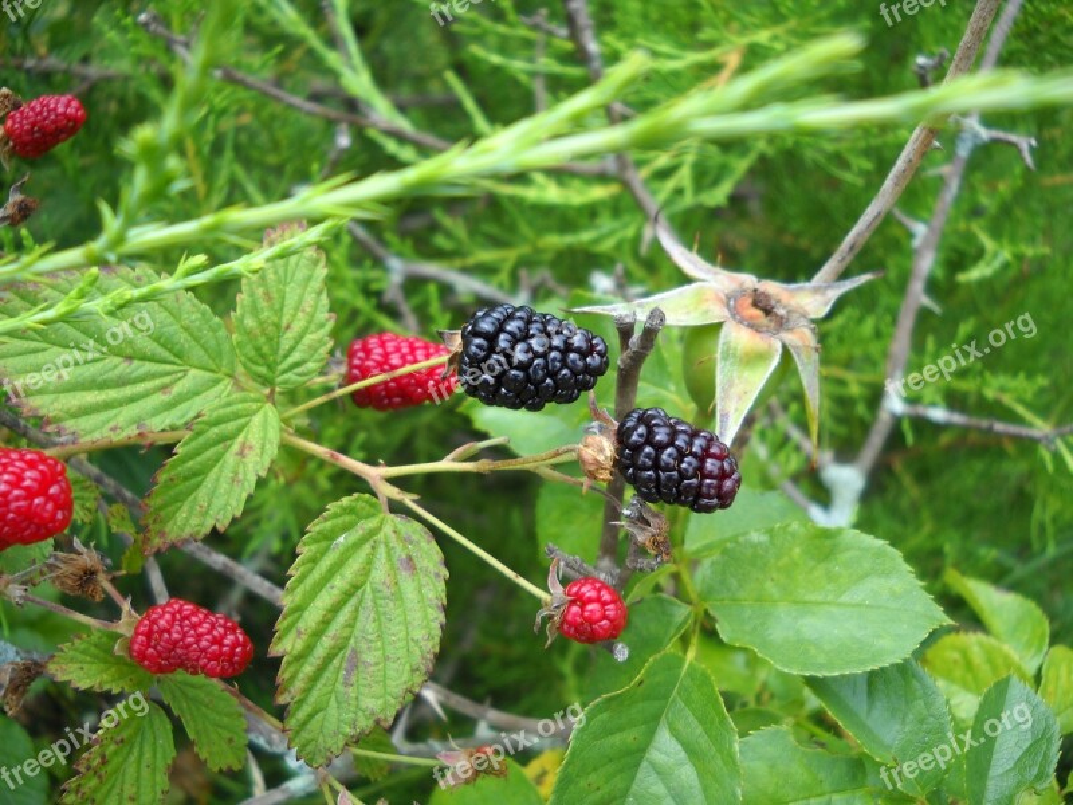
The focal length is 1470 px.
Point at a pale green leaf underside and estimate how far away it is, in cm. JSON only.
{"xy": [356, 624], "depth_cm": 21.7}
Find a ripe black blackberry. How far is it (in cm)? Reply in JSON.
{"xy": [527, 358], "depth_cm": 20.8}
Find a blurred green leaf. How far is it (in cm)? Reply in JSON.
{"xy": [816, 600], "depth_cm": 22.8}
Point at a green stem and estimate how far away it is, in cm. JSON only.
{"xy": [484, 463], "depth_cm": 21.9}
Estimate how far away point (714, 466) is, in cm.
20.7
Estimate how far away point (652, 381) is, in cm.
25.7
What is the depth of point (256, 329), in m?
0.230
